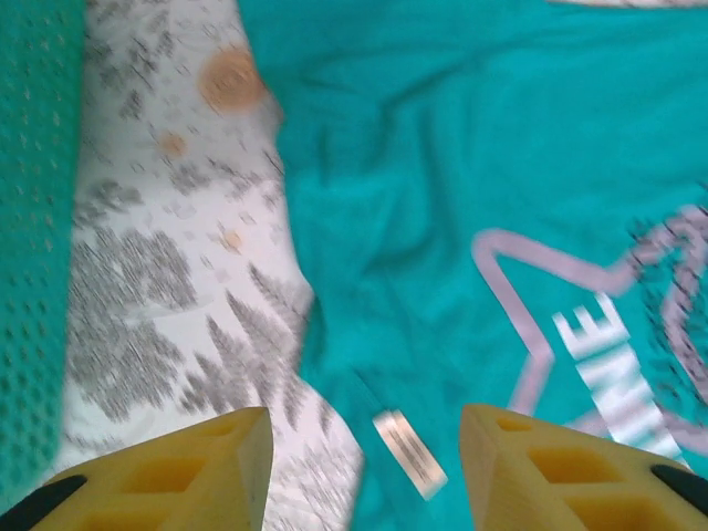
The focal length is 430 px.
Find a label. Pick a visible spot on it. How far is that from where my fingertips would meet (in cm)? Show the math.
Where the fingertips would meet: pixel (366, 423), depth ≈ 9.4 cm
Label: pixel (406, 447), depth ≈ 23.5 cm
Ahead = object depth - fingertip depth = 23.5 - 9.4 = 14.1 cm
Right of the fingertips ≈ 2.5 cm
Down from the fingertips ≈ 6.5 cm
Total distance = √(ahead² + right² + down²) = √(14.1² + 2.5² + 6.5²) = 15.7 cm
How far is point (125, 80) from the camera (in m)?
0.25
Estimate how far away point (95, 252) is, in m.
0.24
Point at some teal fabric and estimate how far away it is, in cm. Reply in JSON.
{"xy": [458, 133], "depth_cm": 24.3}
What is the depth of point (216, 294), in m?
0.24
